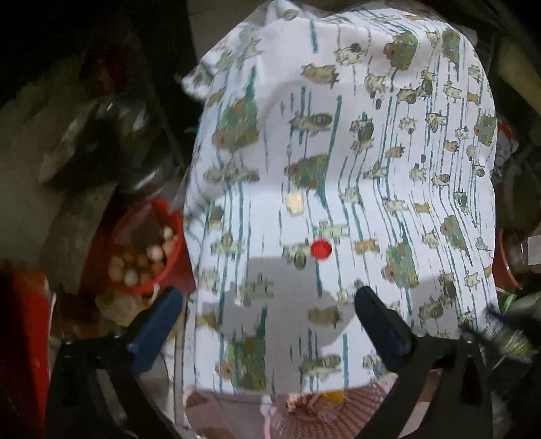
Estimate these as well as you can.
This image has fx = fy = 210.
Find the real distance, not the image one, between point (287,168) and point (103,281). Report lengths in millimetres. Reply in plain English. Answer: Estimated: 497 millimeters.
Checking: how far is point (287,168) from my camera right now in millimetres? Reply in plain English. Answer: 297 millimeters or so.
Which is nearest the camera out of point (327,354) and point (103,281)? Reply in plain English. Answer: Point (327,354), by the look of it.
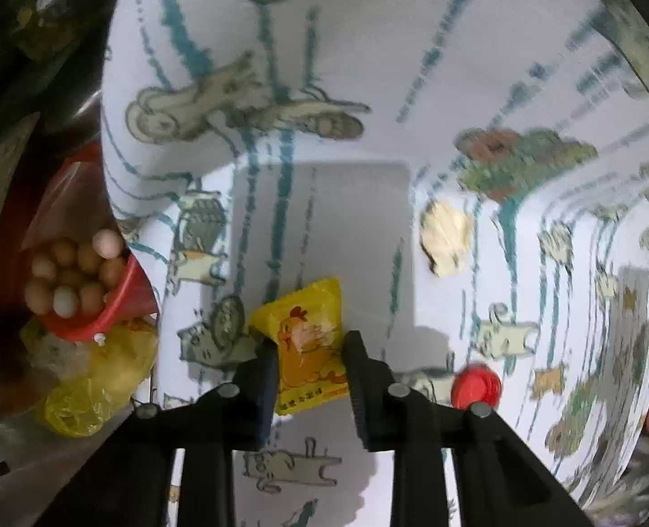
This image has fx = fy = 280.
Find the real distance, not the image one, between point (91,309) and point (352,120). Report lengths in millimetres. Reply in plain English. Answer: Estimated: 358 millimeters.
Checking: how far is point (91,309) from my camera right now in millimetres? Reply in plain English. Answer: 252 millimeters or so.
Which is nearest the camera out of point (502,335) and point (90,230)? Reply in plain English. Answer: Point (502,335), by the look of it.
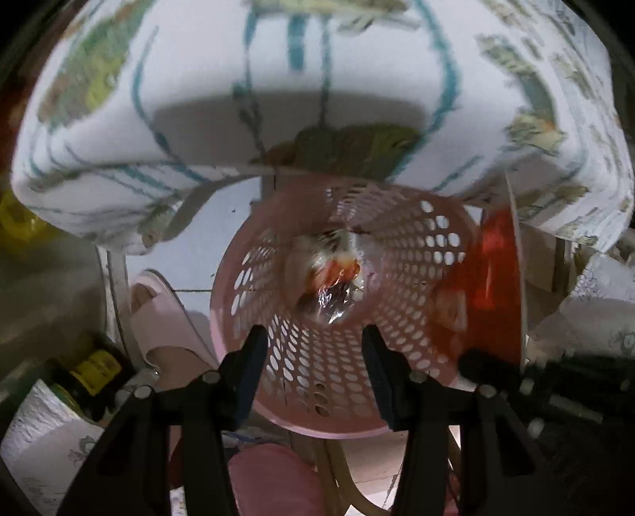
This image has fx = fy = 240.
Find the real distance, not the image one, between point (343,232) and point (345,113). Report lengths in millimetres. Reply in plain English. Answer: Estimated: 284 millimeters.
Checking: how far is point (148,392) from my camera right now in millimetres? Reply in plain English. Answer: 61 millimeters or so.
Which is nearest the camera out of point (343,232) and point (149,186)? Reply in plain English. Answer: Point (149,186), by the look of it.
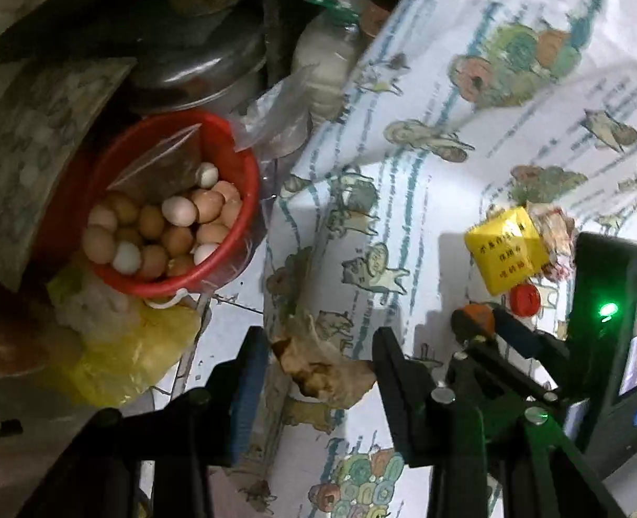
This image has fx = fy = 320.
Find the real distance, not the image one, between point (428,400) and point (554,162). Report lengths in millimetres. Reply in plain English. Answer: Estimated: 214 millimeters.
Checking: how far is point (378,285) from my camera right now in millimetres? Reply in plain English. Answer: 234 millimeters or so.
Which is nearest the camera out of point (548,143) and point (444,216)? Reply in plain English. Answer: Point (548,143), by the look of it.
